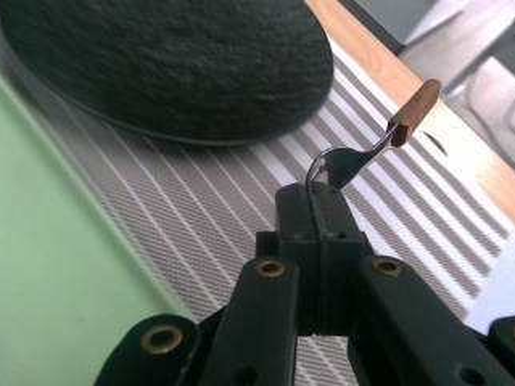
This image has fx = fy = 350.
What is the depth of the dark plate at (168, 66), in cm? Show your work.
Physical size ≈ 18.2 cm
Edges: (34, 73), (332, 73)
Size in pixels = 332 - 34 = 298 px
Distance = focal length · physical size / size in pixels = 350 · 18.2 / 298 = 21.4 cm
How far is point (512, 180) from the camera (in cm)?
30.2
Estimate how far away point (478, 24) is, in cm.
214.7
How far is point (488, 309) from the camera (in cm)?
22.2
